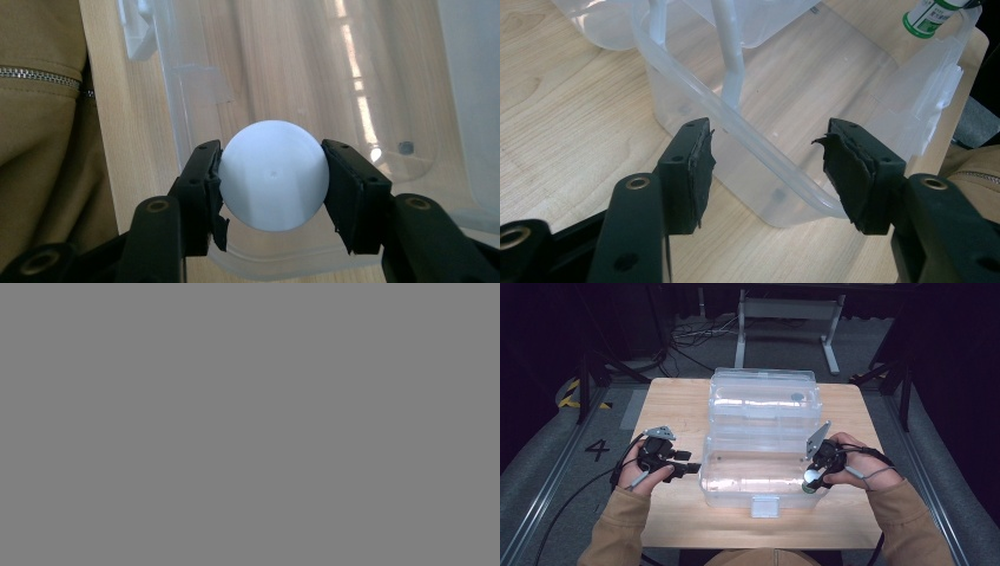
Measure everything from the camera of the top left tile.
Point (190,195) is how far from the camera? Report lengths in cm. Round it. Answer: 7 centimeters, roughly.
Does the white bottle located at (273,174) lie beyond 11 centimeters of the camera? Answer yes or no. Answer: No
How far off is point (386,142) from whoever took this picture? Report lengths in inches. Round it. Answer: It's roughly 8 inches from the lens.
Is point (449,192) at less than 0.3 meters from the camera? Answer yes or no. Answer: Yes
